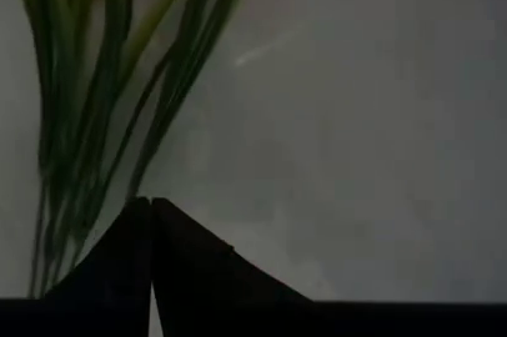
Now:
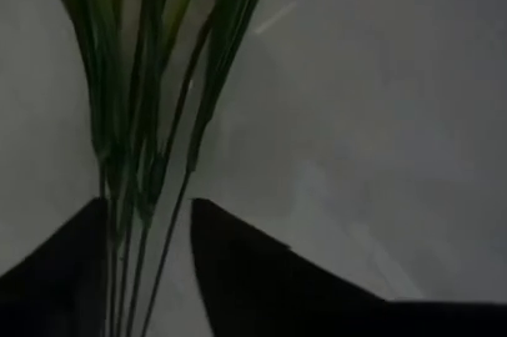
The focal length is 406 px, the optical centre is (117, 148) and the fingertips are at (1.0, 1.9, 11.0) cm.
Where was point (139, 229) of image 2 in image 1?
[72, 248]
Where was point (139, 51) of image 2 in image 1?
[95, 81]
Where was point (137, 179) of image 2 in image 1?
[76, 205]
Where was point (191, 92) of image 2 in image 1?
[140, 123]
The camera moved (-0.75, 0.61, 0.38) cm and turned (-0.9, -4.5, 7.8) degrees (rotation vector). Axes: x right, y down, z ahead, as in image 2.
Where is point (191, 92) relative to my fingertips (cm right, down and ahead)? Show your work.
Match in image 1: (140, 123)
Lens distortion: small
Without the rotation = (140, 123) rotated by (0.9, 4.5, -7.8) degrees = (168, 111)
Parallax in x = 168 − 191 = -23 px
Pixels from centre = 168 − 117 = 51 px
Depth = (focal length × move right − pixels from centre × move ahead) ÷ parallax = (406 × (-0.75) − 51 × 0.38) ÷ (-23) = (-304.5 − 19.38) ÷ (-23) = -323.88 ÷ (-23) = 14.1 cm
Right of the camera = (x − centre x) × depth ÷ focal length = (191 − 117) × 14.1 ÷ 406 = 2.6 cm
Down from the camera = (y − centre y) × depth ÷ focal length = (92 − 148) × 14.1 ÷ 406 = -1.9 cm
From the fingertips = (right, down, depth) − fingertips = (2.6, -1.9, 14.1) − (1.0, 1.9, 11.0) = (1.6, -3.8, 3.1) cm
Between the fingers? no
